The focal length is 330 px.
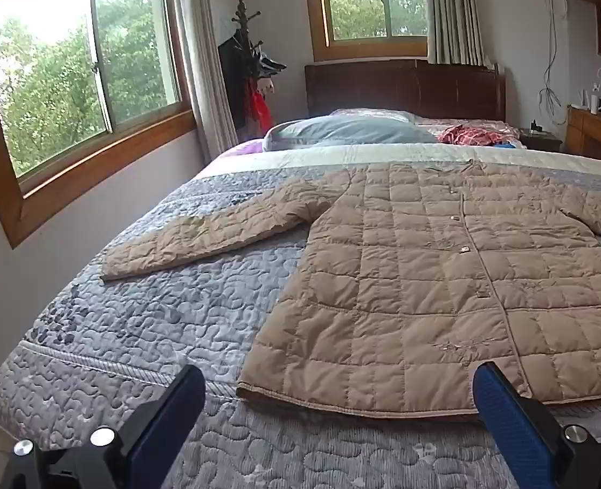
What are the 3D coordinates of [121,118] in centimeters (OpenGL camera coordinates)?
(-104.5, 73.3, -160.5)

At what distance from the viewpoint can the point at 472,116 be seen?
2.52 m

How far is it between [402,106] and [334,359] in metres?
2.88

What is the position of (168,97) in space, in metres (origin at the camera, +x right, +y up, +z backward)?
(-0.944, 1.032, -2.034)

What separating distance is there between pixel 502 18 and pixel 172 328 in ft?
11.06

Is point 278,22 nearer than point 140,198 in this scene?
No

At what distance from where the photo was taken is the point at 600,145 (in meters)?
1.78

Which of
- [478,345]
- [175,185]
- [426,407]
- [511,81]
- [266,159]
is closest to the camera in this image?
[426,407]

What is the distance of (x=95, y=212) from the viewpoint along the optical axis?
1.33 m

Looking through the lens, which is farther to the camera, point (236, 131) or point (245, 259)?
point (236, 131)

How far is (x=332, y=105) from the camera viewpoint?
2857 millimetres

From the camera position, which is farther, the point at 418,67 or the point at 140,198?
the point at 418,67

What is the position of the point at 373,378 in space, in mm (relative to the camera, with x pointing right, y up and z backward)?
(60, -112, -257)

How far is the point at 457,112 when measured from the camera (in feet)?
8.34

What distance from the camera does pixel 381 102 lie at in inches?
107.04

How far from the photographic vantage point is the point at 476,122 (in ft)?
7.76

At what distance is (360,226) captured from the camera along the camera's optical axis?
47.2 centimetres

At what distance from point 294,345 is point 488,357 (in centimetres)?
18.0

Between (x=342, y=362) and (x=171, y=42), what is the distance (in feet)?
7.86

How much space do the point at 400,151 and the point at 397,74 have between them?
220.8 centimetres

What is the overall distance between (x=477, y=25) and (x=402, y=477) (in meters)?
3.18

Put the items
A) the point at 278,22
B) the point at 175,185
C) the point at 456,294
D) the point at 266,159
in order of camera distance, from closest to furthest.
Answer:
the point at 456,294 → the point at 266,159 → the point at 175,185 → the point at 278,22

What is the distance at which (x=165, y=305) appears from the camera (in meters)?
0.43
